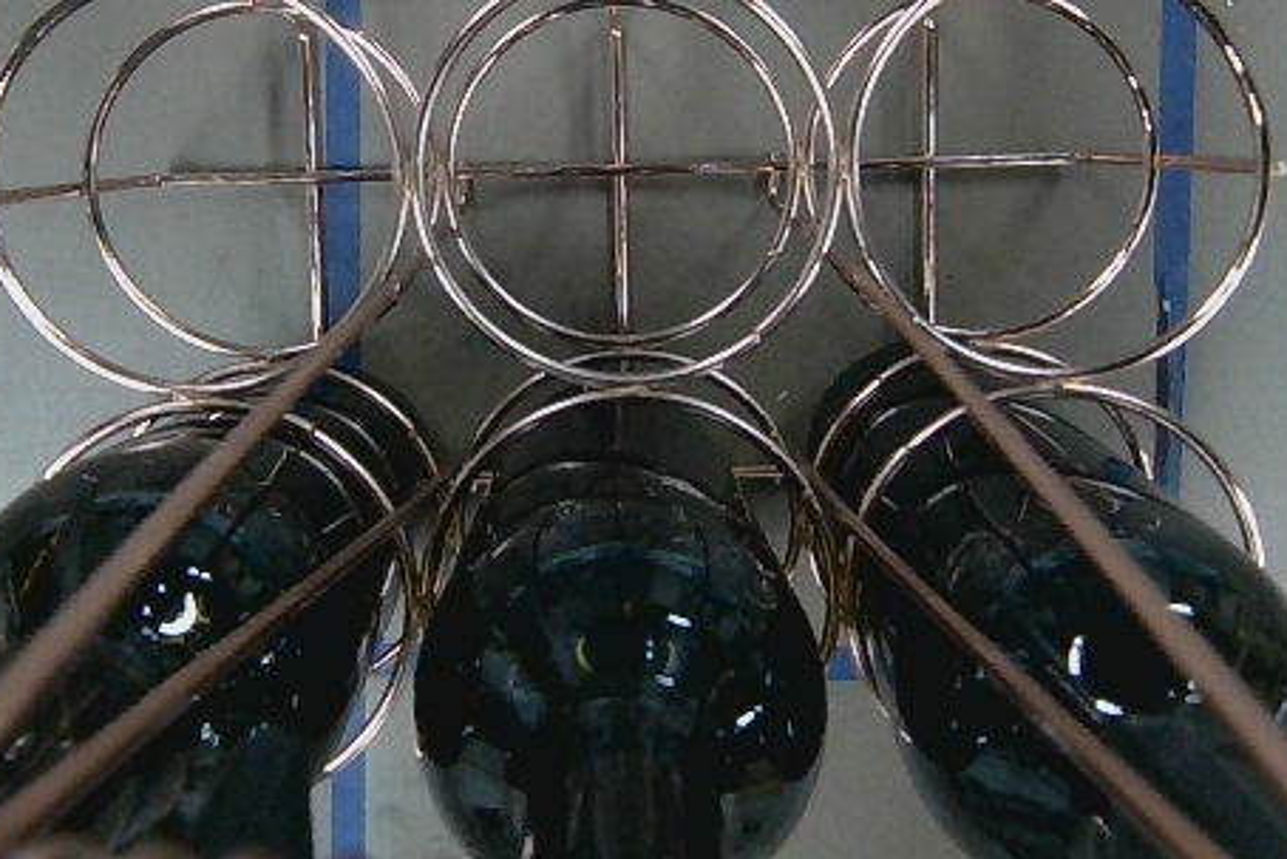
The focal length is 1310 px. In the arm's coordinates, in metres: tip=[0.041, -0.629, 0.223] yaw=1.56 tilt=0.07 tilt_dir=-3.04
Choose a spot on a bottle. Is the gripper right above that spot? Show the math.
Bottle: pixel (619, 676)
Going straight down, the gripper lands at: (685, 642)
Offset right in the image ~ -0.011 m
Offset up in the image ~ -0.004 m
Image right, in the arm's axes = (cos(yaw), sin(yaw)) = (cos(1.56), sin(1.56)) = (0.011, 1.000)
Image up, in the arm's axes = (-sin(yaw), cos(yaw)) = (-1.000, 0.011)
Move = offset right * image right + offset up * image up = -0.011 * (0.011, 1.000) + (-0.004) * (-1.000, 0.011) = (0.004, -0.011) m
Goal = tip + move = (0.041, -0.629) + (0.004, -0.011) = (0.045, -0.640) m
Distance to move = sqrt(0.004**2 + (-0.011)**2) = 0.012 m
Lined up (within 0.02 m)? 0.012 < 0.02, so yes
